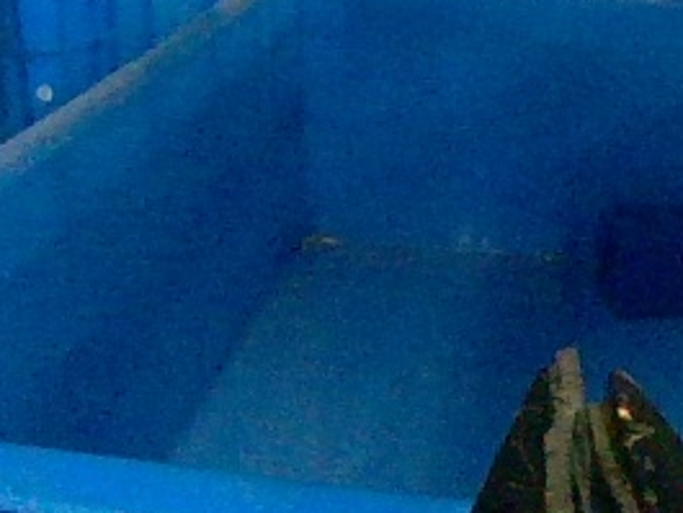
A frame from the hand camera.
Farther one, the large blue bin at (109, 426) or point (295, 411)?
Point (295, 411) is more distant.

Farther one, point (583, 452) or point (235, 86)?
Point (235, 86) is more distant.

Farther one, point (153, 52) or point (369, 372)?
Point (369, 372) is more distant.

How far does the camera sit from point (305, 362)?
I'd say 506 mm.

Depth estimate for point (632, 336), please.
Its depth is about 513 mm.

From the large blue bin at (109, 426), how far is point (305, 362)?
140 mm

